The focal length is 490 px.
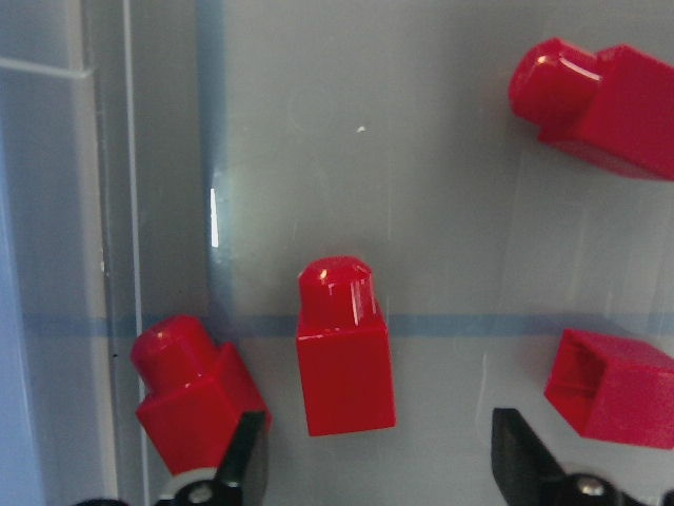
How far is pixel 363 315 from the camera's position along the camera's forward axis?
168 millimetres

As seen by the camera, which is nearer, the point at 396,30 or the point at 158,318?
the point at 396,30

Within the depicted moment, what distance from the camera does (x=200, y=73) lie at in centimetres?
17.6

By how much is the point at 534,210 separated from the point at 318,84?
0.10 metres

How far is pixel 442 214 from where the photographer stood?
0.628 ft

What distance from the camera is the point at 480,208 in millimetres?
191

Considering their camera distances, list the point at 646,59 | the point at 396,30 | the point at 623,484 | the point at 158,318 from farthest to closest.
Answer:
the point at 623,484 > the point at 158,318 > the point at 396,30 > the point at 646,59

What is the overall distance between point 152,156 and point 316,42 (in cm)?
7.3

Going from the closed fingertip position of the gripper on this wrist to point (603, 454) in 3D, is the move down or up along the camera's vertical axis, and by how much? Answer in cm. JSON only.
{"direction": "down", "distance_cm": 3.2}

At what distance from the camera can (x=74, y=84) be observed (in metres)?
0.17

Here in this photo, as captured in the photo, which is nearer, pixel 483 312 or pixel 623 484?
pixel 483 312

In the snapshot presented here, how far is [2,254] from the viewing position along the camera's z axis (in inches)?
7.34

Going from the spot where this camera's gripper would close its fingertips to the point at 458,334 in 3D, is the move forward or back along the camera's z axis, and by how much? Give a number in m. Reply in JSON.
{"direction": "forward", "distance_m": 0.043}

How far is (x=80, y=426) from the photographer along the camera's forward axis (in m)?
0.20

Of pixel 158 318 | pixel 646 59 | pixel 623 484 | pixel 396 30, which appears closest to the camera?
pixel 646 59

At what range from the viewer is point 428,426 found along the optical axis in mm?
211

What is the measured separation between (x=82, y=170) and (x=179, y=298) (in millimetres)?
60

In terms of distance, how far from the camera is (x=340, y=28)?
0.17 metres

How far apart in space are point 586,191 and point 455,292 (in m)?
0.06

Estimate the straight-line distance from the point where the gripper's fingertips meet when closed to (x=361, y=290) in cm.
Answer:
4.6

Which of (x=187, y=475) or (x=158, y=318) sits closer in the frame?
(x=187, y=475)

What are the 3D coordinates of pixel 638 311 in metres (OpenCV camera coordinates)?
(0.125, 0.024, 0.203)

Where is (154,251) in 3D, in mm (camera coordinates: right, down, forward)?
(-72, -1, 190)

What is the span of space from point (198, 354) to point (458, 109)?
0.13m

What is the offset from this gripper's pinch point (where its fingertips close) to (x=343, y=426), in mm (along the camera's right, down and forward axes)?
(-11, 2, 8)

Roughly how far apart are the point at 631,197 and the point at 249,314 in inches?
6.25

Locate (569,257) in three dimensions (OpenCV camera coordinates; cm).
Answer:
(9.3, 0.1, 19.7)
